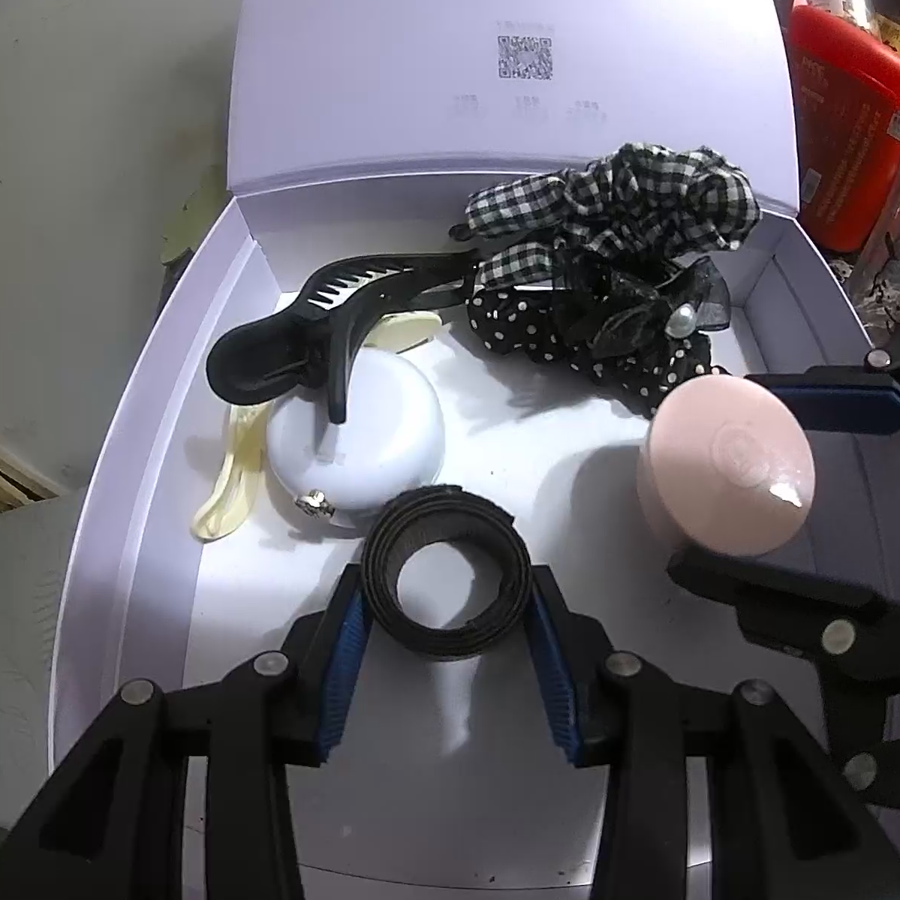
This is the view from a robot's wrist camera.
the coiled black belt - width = 4.1 centimeters.
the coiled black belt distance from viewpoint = 11.8 centimeters.
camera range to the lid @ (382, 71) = 12.2 centimeters.
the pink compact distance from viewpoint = 10.1 centimeters.
